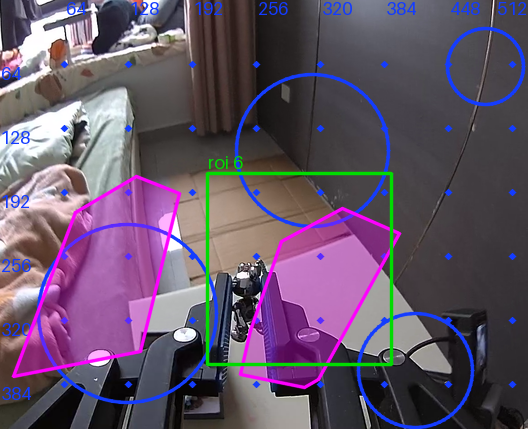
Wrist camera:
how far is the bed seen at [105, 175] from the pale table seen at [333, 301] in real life 66.2 centimeters
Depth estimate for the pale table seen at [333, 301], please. 43.3 centimeters
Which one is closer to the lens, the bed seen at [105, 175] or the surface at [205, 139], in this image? the bed seen at [105, 175]
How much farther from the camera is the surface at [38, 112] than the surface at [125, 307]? 76.4 centimeters
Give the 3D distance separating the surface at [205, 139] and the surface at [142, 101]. 48.6 centimeters
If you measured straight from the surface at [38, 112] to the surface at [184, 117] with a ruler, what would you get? 97.2 centimeters
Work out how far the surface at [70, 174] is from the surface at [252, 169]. 101.6 centimeters
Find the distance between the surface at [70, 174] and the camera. 58.9 centimeters
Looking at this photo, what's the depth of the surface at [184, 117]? 170.9 centimeters
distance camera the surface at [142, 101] 151.3 centimeters
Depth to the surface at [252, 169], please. 149.5 centimeters
